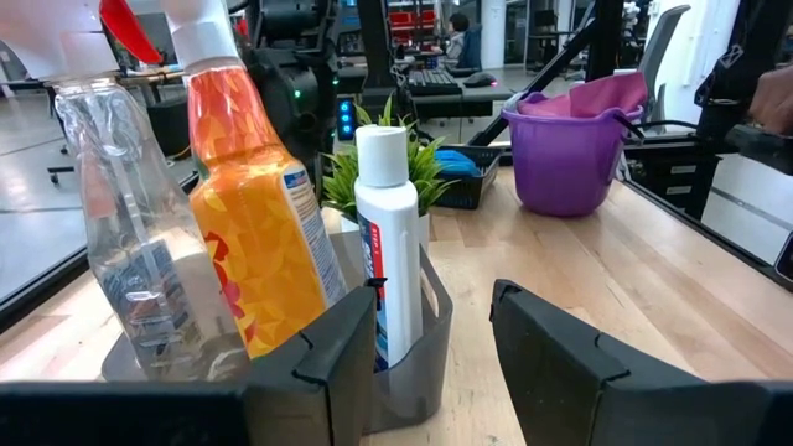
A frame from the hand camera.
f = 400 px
<question>Estimate how much forward motion is left before the fingertips draw level with the white bottle seen at (387, 197). Give it in cm.</question>
<answer>9.9 centimetres</answer>
<question>Distance and direction, both horizontal and vertical, from the gripper's aim to the white bottle seen at (387, 197)? Give it in cm.</question>
<answer>left: 1.7 centimetres / up: 0.0 centimetres</answer>
